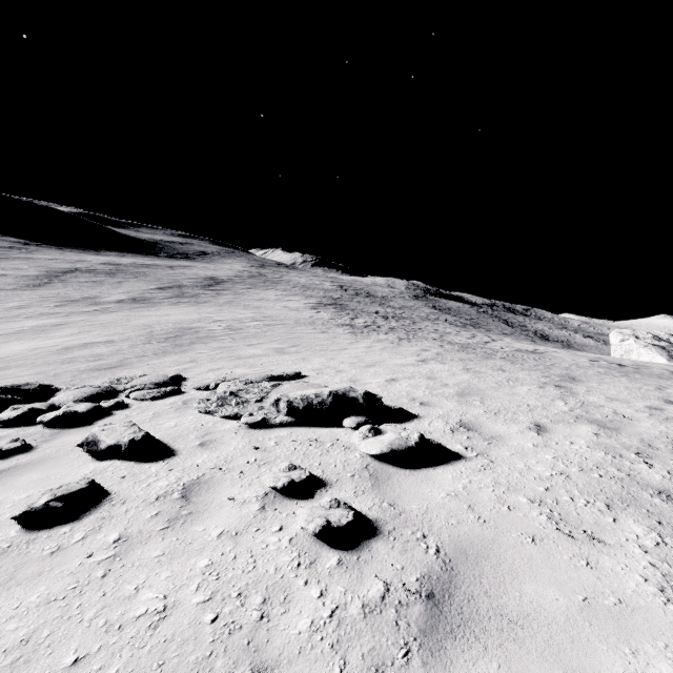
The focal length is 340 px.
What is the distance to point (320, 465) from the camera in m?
4.42

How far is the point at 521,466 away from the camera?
13.7 ft

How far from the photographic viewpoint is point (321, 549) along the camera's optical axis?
2891 mm

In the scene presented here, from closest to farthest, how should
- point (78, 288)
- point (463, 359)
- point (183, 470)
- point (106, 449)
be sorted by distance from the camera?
point (183, 470)
point (106, 449)
point (463, 359)
point (78, 288)

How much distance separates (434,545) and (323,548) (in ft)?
3.14

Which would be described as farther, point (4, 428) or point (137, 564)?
point (4, 428)

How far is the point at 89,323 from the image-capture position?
2311 centimetres

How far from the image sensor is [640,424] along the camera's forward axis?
18.4 feet

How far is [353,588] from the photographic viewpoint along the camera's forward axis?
97.7 inches

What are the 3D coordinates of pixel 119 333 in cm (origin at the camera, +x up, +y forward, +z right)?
(16, 2003, -1293)

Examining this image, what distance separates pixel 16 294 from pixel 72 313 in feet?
35.1

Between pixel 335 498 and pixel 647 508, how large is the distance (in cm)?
302

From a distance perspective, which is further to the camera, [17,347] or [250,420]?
[17,347]

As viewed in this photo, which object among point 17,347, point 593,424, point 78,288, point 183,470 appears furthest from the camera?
point 78,288

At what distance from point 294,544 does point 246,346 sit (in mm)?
14073

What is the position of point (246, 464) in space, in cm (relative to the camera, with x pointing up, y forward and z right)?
(-172, 454, -121)

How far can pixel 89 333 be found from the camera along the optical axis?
19.9 m

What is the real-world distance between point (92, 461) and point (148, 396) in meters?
3.24

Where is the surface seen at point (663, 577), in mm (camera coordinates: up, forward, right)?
(-1768, 2465, 2392)

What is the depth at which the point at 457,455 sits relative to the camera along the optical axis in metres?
4.52

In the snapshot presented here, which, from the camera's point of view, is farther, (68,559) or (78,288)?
(78,288)

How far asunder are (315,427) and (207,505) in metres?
2.43

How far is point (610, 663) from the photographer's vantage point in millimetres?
1909
